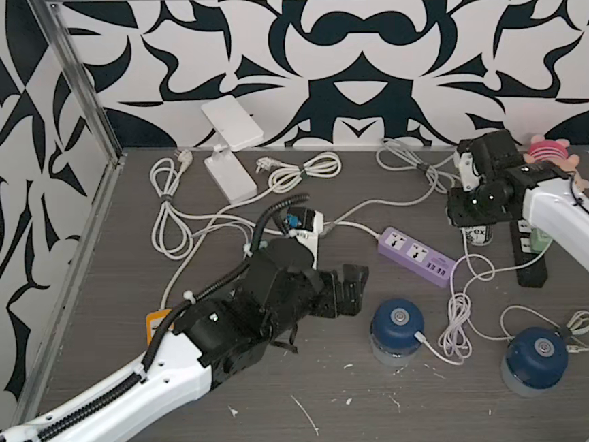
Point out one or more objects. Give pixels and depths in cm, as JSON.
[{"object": "white folding desk lamp", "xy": [235, 131], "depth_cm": 91.3}]
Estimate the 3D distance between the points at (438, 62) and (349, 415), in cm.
72.0
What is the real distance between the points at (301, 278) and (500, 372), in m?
0.49
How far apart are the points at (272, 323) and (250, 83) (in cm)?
65.9
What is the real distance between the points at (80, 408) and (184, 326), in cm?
12.2
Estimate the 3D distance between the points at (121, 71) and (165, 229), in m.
0.35
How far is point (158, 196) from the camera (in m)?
1.12
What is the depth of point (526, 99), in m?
1.17
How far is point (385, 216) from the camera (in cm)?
110.5
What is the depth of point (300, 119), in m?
1.20
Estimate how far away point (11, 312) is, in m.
0.90
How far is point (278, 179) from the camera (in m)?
1.14
